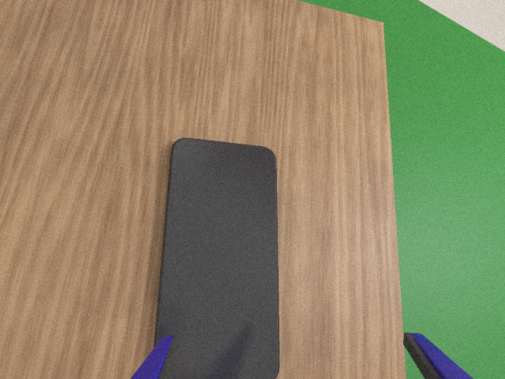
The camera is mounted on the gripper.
How much left-right adjustment before the fingers are lined up with the phone @ (221,261) (cm)? Answer in JSON. Use signs: + is left.
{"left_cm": 3.3}

Lateral shift needed to align the end effector with the surface at (249,235) (cm)? Answer in JSON. Count left as positive.
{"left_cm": 1.6}

What is the projected distance from the fingertips to the phone @ (221,261) along the approach direction (cm)? Answer in JSON.
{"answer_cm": 10.4}

